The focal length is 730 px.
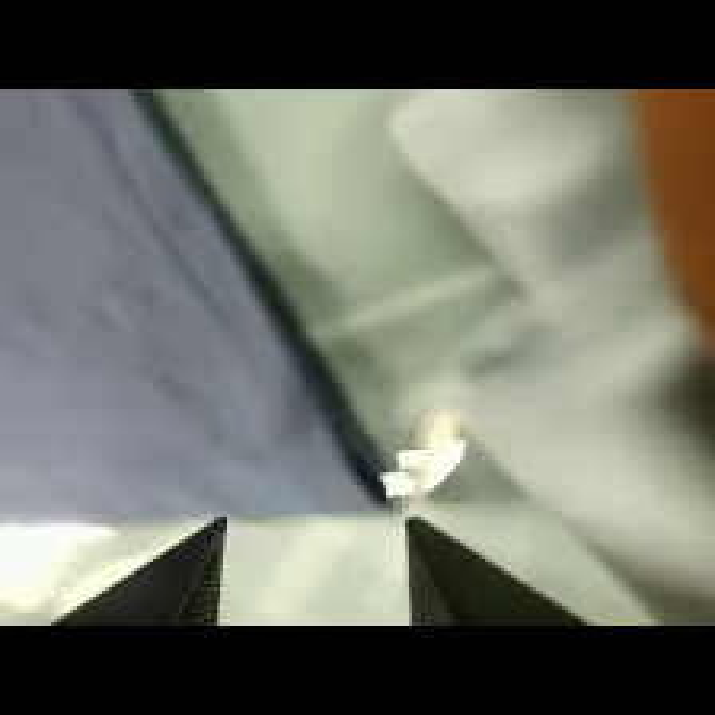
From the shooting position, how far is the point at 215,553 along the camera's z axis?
0.577 ft

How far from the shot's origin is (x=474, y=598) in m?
0.145

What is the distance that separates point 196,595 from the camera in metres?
0.159
